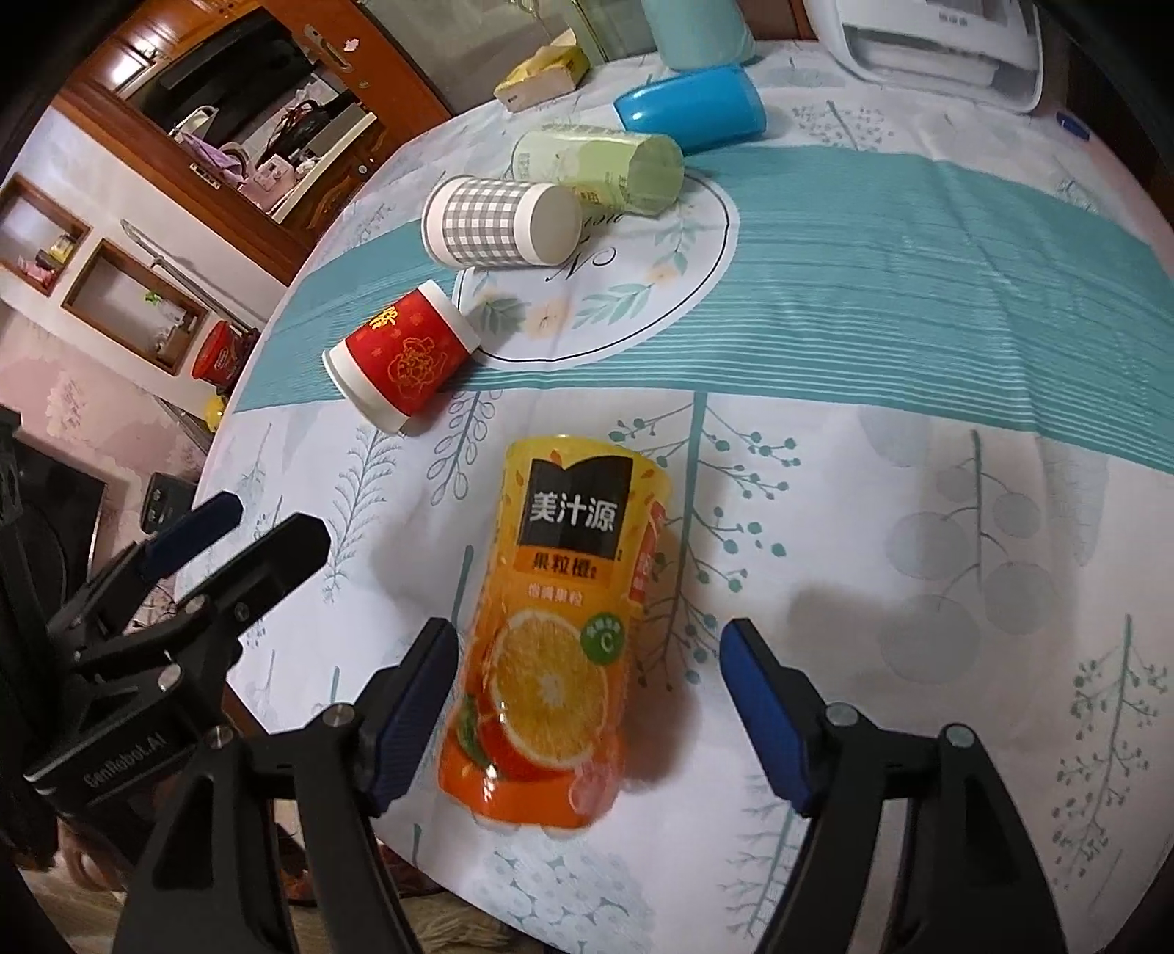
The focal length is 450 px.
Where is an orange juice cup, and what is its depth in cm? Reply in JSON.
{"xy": [532, 750], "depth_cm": 11.3}
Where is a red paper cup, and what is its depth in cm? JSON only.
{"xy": [393, 362], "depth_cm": 21.8}
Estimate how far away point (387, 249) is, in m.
0.389
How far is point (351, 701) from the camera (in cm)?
22.0
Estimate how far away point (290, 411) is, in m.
0.357
